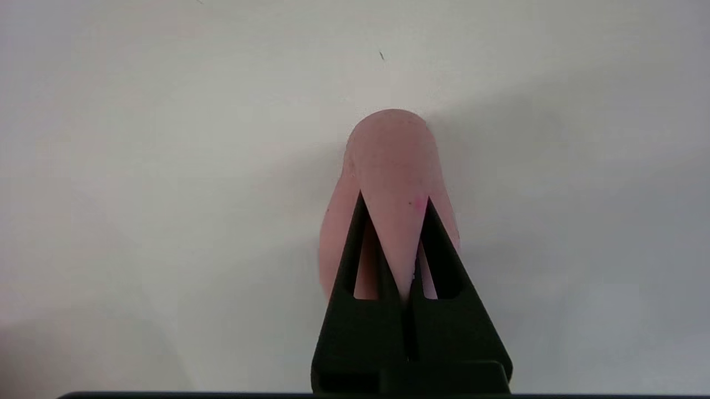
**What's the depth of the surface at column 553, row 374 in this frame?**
approx. 20.1 cm

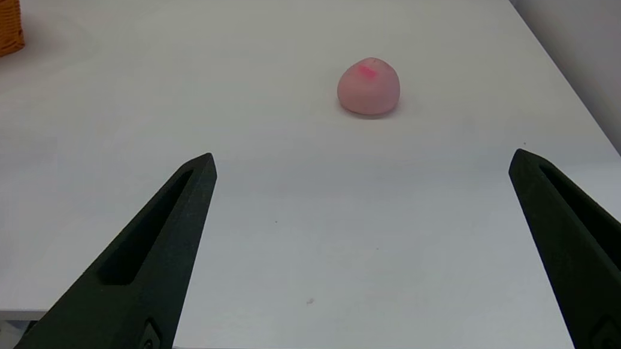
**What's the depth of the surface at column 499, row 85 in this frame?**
approx. 42.3 cm

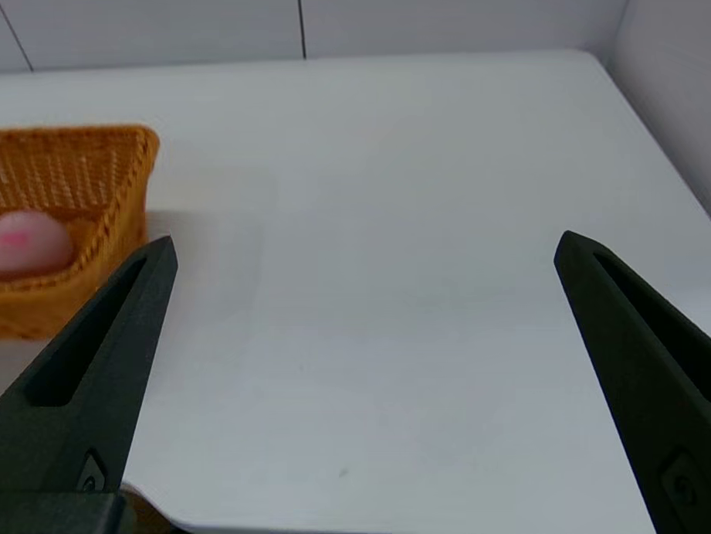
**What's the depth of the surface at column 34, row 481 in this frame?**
approx. 6.0 cm

